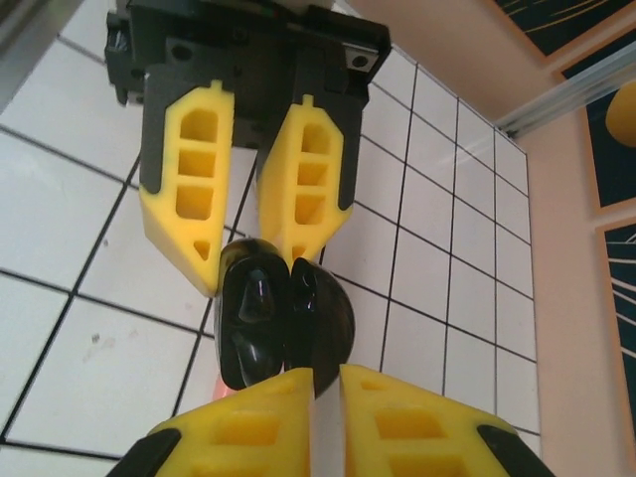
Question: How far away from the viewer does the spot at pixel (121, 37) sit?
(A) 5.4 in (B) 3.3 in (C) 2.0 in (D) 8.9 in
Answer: A

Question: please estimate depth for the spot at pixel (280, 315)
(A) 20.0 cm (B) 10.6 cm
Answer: B

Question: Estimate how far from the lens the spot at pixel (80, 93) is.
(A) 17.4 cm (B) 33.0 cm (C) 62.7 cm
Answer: B

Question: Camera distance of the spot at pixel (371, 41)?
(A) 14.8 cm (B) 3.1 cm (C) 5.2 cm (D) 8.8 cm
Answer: A

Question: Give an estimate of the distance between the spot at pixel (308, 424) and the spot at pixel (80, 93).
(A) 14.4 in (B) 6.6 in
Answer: A

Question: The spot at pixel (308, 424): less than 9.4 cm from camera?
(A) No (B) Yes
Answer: B

